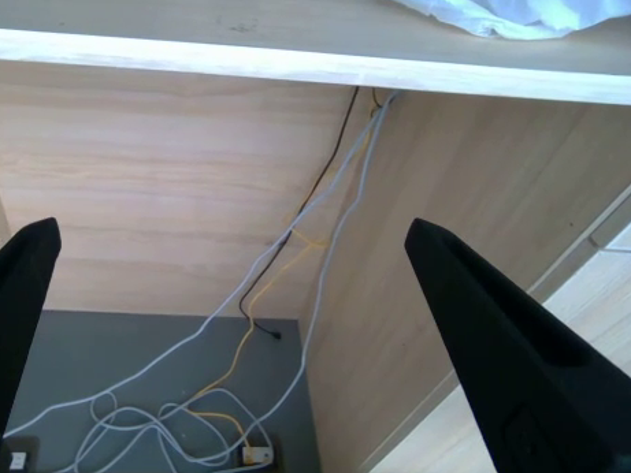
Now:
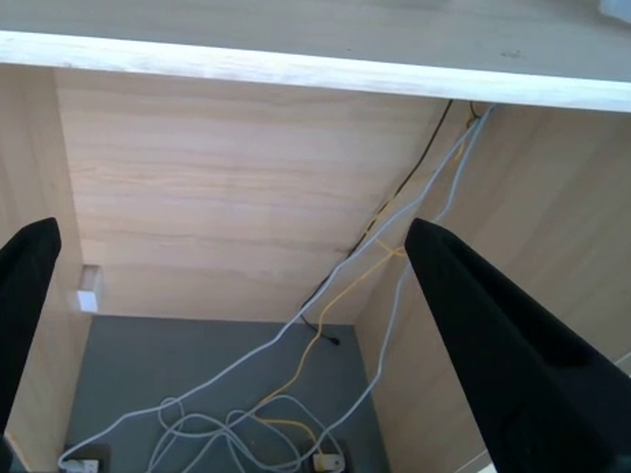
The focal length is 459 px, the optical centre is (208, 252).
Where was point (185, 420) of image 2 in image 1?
[117, 413]
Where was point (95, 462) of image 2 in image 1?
[22, 455]
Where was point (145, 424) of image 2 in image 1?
[75, 417]
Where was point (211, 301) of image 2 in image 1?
[151, 295]
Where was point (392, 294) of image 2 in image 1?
[323, 288]
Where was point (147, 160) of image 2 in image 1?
[64, 152]
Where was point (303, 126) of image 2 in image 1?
[213, 117]
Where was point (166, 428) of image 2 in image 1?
[96, 421]
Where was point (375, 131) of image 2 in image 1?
[286, 123]
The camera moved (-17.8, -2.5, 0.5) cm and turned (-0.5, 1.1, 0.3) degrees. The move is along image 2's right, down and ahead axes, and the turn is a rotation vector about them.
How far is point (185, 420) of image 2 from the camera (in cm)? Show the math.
Same point in image 1: (117, 413)
Lens distortion: small
With the camera's turn undone = (117, 413) rotated by (0.5, -1.1, -0.3) degrees = (109, 410)
Parallax in x = 109 − 185 = -76 px
Pixels from centre = 109 − 208 = -99 px
Depth = (focal length × move right − pixels from centre × move ahead) / parallax = (459 × (-17.8) − (-99) × 0.5) / (-76) = (-8170.2 − (-49.5)) / (-76) = -8120.7 / (-76) = 106.9 cm
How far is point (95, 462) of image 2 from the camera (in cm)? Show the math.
Same point in image 1: (22, 455)
Lens distortion: small
With the camera's turn undone = (22, 455) rotated by (0.5, -1.1, -0.3) degrees = (13, 453)
Parallax in x = 13 − 95 = -82 px
Pixels from centre = 13 − 208 = -195 px
Depth = (focal length × move right − pixels from centre × move ahead) / parallax = (459 × (-17.8) − (-195) × 0.5) / (-82) = (-8170.2 − (-97.5)) / (-82) = -8072.7 / (-82) = 98.4 cm
